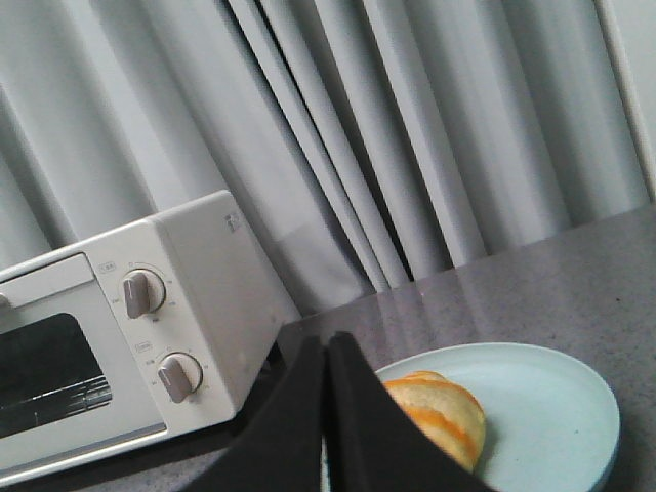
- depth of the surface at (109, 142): 737 millimeters
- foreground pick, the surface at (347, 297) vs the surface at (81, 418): the surface at (81, 418)
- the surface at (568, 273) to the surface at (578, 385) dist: 247 millimeters
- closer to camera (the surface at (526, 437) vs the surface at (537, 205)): the surface at (526, 437)
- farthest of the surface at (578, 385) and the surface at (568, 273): the surface at (568, 273)
